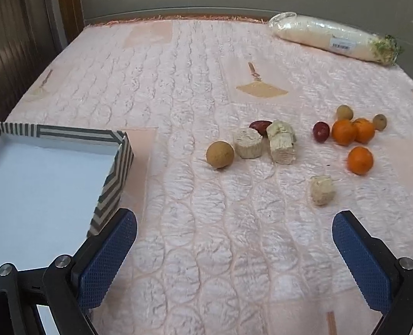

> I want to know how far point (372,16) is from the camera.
I'd say 59 cm.
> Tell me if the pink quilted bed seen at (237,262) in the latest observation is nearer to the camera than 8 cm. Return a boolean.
False
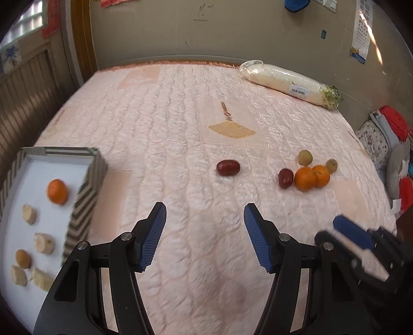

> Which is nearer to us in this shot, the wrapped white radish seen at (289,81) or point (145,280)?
point (145,280)
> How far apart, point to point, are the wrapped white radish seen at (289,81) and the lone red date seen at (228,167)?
My estimate is 32 cm.
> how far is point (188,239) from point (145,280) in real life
Roughly 6 cm.
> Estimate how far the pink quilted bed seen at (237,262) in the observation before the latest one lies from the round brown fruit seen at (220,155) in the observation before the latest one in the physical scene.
They're about 10 cm apart.
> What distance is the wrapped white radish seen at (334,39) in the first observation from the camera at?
39 cm from the camera.
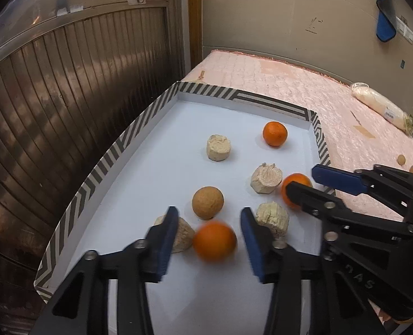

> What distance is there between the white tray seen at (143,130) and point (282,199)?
My estimate is 18 cm.
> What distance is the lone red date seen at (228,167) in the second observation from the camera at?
Depth: 18 cm.
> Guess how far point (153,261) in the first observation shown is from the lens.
Somewhere near 18 cm.
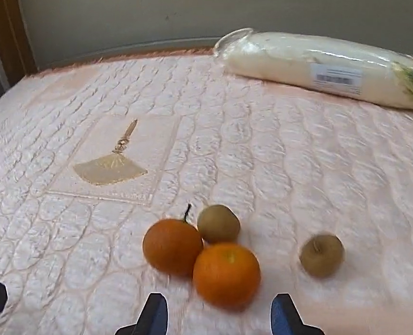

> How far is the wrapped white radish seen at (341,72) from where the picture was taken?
Roughly 30 cm from the viewpoint.
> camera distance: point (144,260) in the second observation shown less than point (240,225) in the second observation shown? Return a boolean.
True
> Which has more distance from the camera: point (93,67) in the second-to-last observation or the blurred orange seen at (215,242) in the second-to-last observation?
That would be point (93,67) in the second-to-last observation.
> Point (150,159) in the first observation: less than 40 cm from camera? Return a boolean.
True
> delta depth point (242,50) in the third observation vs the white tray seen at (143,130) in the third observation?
Approximately 41 cm.
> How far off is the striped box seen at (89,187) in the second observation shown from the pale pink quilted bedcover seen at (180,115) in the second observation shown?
Best guess: 18 cm.
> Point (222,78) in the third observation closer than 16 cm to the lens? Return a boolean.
False
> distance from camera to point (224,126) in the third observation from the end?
About 25 cm from the camera.
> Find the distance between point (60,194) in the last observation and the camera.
The camera is 23 cm from point (60,194) in the last observation.
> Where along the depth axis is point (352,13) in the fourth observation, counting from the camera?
Approximately 52 cm.
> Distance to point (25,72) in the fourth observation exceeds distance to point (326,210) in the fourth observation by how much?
52 cm behind.
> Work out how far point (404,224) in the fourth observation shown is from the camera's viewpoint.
17 cm from the camera.
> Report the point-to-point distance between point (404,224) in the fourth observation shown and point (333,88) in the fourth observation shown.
Best guess: 19 cm.
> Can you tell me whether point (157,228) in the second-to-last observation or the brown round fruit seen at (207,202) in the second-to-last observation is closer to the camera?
Should be point (157,228) in the second-to-last observation.
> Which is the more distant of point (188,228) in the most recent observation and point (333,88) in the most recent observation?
I think point (333,88) in the most recent observation.
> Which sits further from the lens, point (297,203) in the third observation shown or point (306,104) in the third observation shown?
Looks like point (306,104) in the third observation shown.
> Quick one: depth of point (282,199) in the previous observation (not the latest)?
It's about 16 cm away.
